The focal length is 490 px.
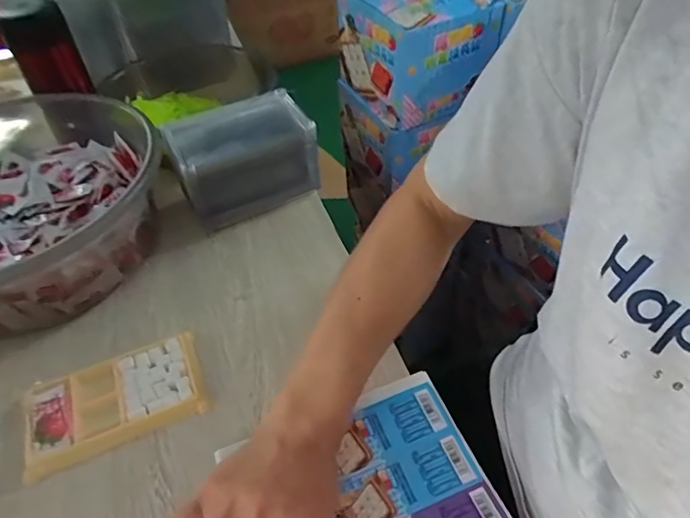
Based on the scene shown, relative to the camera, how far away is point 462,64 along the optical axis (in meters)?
0.633

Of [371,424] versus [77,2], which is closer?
[371,424]

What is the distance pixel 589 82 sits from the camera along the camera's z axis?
9.30 inches

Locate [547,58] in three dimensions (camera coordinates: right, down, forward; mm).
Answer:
(104, -103, 252)

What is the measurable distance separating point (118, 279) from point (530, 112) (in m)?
0.388

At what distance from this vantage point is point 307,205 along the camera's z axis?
0.559 meters

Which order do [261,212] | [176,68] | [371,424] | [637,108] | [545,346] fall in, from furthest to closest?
[176,68], [261,212], [371,424], [545,346], [637,108]

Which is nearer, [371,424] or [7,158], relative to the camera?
[371,424]

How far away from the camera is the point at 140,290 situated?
48.6 cm

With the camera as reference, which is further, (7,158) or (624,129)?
(7,158)

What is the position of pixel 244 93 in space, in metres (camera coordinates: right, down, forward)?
(-0.182, -0.301, 0.889)

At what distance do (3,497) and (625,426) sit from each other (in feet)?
1.335

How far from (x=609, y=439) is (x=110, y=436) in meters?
0.339

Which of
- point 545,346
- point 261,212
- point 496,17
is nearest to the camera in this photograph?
point 545,346

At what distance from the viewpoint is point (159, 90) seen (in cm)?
74.9

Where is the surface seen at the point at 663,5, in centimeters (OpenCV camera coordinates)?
(12.8, -10.2, 19.7)

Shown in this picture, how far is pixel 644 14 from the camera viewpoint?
20.3cm

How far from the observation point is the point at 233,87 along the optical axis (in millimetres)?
854

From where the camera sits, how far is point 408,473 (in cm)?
34.8

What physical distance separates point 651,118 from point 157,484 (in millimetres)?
378

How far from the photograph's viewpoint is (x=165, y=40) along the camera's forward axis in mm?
866

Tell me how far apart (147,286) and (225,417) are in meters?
0.174

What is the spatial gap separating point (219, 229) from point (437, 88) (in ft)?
1.099
